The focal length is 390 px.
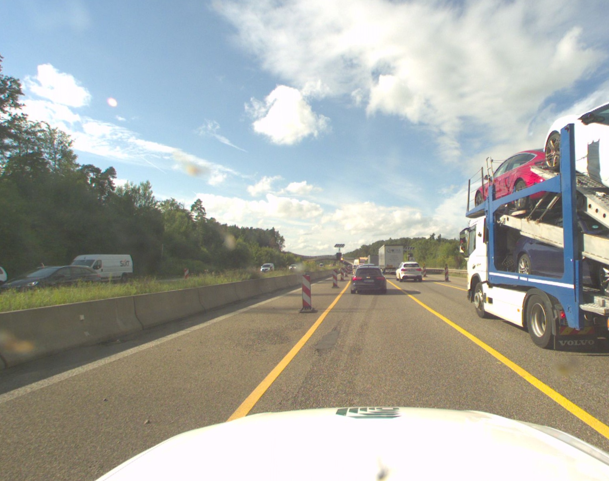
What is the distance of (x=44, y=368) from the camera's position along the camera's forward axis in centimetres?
656

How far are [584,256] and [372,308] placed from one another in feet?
27.7

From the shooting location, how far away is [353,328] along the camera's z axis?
9003 mm

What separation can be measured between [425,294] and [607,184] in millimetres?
13760

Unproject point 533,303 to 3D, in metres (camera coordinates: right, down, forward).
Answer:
(4.23, 1.14, 6.50)

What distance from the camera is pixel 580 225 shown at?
4916 mm

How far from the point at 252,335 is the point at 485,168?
6.90m

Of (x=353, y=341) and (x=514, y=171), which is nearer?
(x=353, y=341)

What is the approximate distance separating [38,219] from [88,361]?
35982 mm

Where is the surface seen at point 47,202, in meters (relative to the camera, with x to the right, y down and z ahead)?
(-21.77, -3.06, 37.58)

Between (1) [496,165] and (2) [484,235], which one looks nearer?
(1) [496,165]

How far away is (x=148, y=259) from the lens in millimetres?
51567

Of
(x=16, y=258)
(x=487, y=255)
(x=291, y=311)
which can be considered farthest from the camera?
(x=16, y=258)

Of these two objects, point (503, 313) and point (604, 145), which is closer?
point (604, 145)

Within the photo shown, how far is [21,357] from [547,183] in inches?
349

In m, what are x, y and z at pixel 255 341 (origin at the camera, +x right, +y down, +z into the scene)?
(-0.92, 2.03, 7.92)

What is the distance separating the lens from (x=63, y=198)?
3878 cm

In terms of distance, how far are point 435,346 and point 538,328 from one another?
185 centimetres

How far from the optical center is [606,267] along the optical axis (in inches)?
195

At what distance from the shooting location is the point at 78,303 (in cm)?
845

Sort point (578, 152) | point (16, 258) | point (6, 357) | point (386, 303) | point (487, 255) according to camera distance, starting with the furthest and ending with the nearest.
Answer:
point (16, 258)
point (386, 303)
point (487, 255)
point (6, 357)
point (578, 152)

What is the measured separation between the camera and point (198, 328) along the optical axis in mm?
9863

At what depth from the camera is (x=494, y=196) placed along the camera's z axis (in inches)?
332
